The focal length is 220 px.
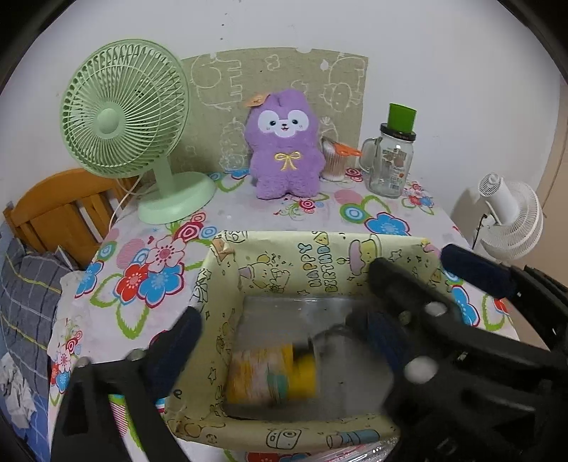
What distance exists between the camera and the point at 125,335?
0.651 ft

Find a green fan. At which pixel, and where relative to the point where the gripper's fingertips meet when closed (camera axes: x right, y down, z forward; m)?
(124,117), offset (-0.198, -0.195, 0.046)

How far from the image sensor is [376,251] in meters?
0.180

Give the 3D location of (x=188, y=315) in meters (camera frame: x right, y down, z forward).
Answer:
(-0.049, 0.034, 0.100)

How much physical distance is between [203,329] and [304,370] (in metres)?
0.085

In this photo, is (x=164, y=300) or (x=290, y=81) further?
(x=290, y=81)

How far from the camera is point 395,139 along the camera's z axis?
319mm

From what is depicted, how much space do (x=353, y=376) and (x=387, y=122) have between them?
39.4 centimetres

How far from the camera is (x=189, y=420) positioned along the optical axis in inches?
3.46

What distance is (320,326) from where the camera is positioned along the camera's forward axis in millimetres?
212

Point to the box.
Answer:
(227,281)

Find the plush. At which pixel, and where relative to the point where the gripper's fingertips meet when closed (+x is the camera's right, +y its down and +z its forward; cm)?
(284,153), offset (-0.3, -19.4, 21.3)

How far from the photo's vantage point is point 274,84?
351 mm

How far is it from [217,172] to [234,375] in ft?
1.428

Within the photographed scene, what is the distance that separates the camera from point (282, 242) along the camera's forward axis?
0.583 ft

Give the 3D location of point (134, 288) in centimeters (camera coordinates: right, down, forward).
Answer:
(-21.2, 5.5, 24.9)

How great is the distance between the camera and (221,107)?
37.4 cm

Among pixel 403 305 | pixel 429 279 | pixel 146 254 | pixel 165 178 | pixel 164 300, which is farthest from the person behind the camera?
pixel 165 178

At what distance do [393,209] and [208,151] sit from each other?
413mm

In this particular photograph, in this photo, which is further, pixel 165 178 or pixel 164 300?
pixel 165 178

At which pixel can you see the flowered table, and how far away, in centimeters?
(249,220), 34.5 centimeters
